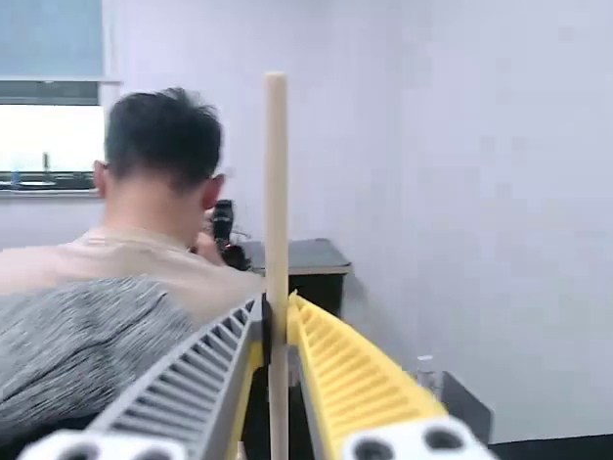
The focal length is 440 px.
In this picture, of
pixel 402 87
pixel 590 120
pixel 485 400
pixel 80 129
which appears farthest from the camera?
pixel 80 129

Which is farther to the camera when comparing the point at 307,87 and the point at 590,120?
the point at 307,87

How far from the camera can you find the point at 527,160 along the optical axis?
112.2cm

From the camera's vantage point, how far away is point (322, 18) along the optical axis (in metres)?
2.190

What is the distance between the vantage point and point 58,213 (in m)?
2.332

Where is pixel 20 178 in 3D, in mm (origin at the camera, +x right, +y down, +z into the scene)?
(-1490, -267, 2288)

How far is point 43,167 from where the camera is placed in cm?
228.2

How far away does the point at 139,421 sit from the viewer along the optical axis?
0.266 ft

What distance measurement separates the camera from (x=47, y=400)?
371 millimetres

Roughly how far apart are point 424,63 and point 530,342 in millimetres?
994

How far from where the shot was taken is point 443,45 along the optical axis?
1.473m

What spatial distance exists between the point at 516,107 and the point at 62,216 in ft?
7.196

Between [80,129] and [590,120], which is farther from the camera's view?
[80,129]

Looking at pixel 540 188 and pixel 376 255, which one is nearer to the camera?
pixel 540 188

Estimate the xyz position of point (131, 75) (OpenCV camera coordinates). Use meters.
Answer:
(-0.845, -0.743, 2.130)

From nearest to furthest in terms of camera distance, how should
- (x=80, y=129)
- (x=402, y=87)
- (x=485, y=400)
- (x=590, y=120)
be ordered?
1. (x=590, y=120)
2. (x=485, y=400)
3. (x=402, y=87)
4. (x=80, y=129)

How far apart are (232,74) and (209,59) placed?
13.0cm

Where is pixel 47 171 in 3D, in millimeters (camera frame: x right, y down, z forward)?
(-1342, -301, 2283)

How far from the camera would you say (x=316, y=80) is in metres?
2.089

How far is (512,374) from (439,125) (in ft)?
2.645

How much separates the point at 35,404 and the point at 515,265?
1126mm

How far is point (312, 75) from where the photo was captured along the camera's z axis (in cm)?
210.1

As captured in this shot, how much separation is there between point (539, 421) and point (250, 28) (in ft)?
6.303
